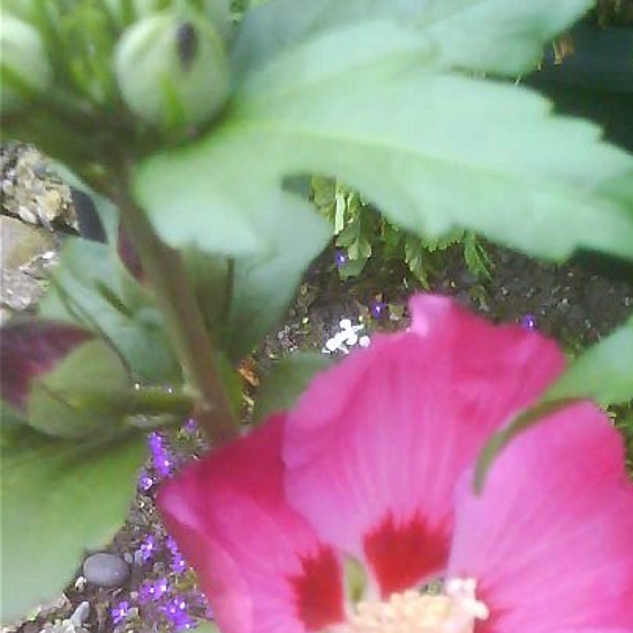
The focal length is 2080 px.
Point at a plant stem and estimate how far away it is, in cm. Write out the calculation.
Position in the image: (180, 320)
Opposite edges: (124, 182), (231, 439)
Apparent size = √((231 − 124)² + (439 − 182)²) = 278 px
Actual size ≈ 4.1 cm
Depth = focal length × actual size / apparent size = 2080 × 4.1 / 278 = 30.7 cm
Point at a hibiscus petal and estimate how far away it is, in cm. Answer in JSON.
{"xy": [254, 563], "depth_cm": 31.2}
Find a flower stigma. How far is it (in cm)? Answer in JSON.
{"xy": [415, 627], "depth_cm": 34.0}
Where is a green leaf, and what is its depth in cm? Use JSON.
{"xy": [414, 155], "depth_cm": 25.9}
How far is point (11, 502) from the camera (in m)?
0.305
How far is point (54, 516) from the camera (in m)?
0.302
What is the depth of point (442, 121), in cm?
26.1
